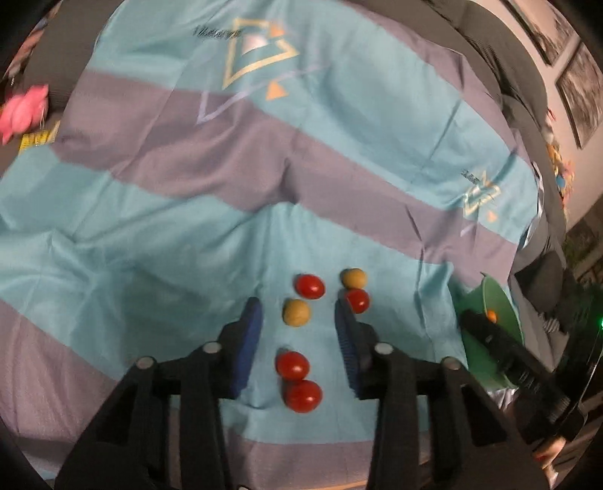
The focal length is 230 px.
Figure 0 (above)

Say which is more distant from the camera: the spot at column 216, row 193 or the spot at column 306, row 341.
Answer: spot at column 216, row 193
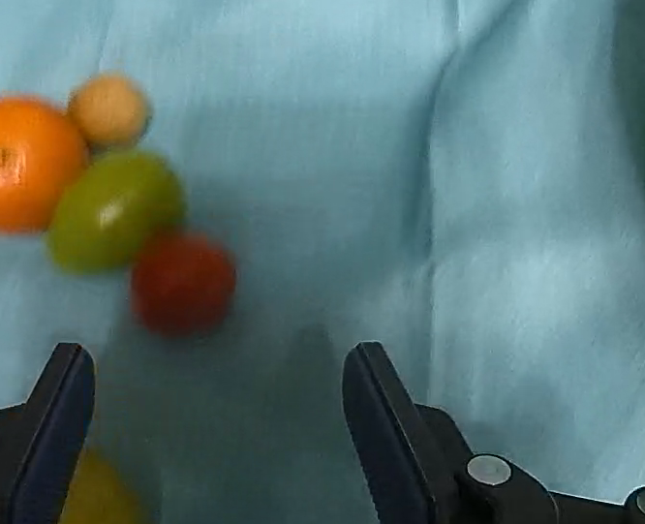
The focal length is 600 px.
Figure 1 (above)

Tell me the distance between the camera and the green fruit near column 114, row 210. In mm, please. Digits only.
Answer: 152
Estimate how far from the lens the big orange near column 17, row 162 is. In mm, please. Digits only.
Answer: 153
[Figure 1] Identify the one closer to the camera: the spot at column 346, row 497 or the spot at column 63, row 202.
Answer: spot at column 346, row 497
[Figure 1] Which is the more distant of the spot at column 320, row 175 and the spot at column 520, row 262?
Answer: spot at column 320, row 175
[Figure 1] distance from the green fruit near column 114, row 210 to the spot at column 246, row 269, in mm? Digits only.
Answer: 40
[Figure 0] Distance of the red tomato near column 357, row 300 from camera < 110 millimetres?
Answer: no
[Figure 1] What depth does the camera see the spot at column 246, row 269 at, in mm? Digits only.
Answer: 166
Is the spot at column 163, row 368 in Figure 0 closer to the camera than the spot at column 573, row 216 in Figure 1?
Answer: yes
